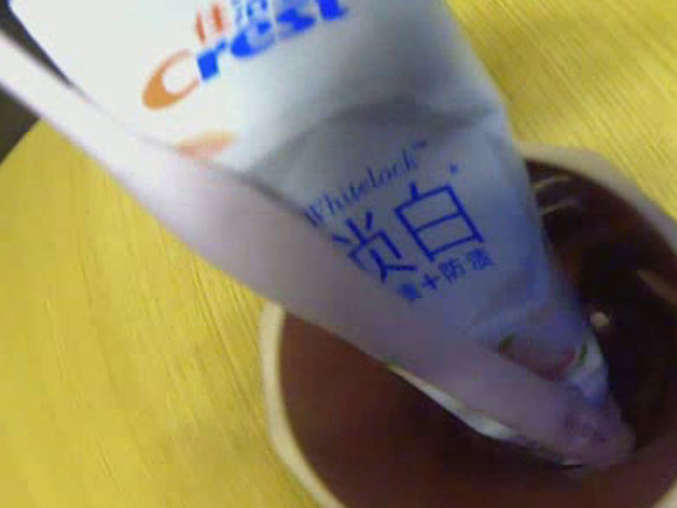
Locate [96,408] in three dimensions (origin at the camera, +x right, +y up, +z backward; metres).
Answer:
(-0.136, -0.088, -0.266)

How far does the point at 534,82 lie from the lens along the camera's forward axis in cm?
18.3

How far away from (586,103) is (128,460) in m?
0.275

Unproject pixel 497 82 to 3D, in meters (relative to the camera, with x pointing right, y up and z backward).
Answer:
(0.055, 0.072, -0.190)

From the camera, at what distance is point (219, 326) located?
9.04 inches

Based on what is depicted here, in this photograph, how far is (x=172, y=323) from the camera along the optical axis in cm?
24.3

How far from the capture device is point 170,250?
249mm

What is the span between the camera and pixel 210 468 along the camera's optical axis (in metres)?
0.225

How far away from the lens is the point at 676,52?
16.0 centimetres

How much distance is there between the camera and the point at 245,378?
220 millimetres

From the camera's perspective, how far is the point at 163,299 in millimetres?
247

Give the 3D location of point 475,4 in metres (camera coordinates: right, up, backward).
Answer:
(0.048, 0.115, -0.200)

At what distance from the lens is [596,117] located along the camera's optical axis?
171 millimetres
